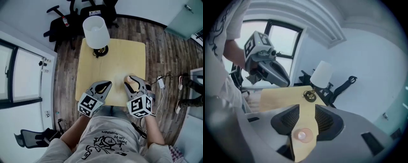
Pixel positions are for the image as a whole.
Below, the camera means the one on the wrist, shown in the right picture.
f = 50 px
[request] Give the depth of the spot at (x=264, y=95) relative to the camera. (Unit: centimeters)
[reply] 34.5 centimeters.
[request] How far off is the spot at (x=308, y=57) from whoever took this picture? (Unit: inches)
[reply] 54.0 inches.
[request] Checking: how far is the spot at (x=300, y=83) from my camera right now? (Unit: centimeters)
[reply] 184.3 centimeters.
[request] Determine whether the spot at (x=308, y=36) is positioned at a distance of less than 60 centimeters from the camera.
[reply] Nope.
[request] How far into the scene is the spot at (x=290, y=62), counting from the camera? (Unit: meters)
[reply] 1.462 meters.
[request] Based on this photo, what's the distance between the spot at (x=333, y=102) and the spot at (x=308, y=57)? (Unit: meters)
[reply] 1.396 meters.
